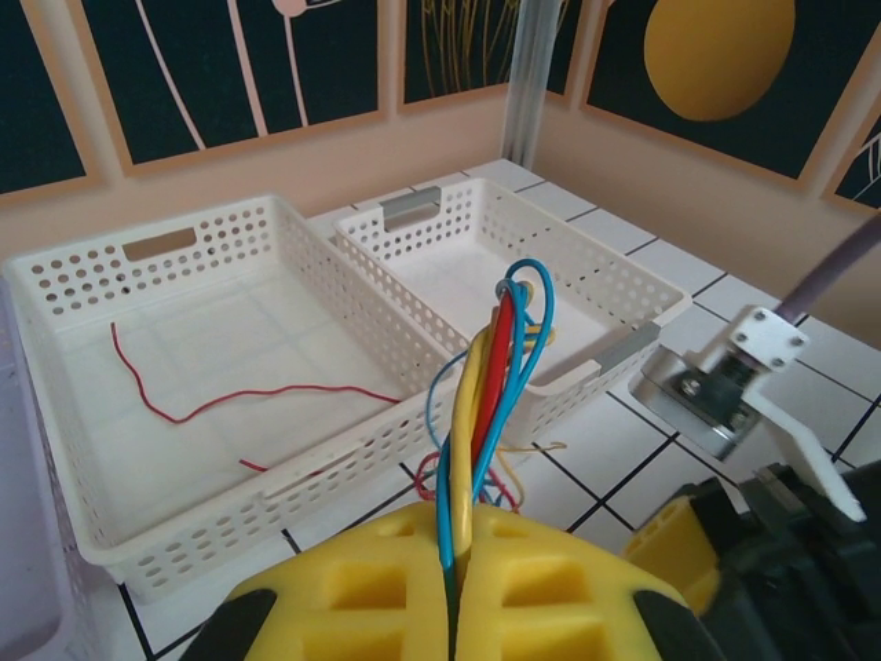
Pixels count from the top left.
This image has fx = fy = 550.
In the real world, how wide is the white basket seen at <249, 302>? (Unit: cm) 25.7
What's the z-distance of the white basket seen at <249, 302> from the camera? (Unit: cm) 56.4
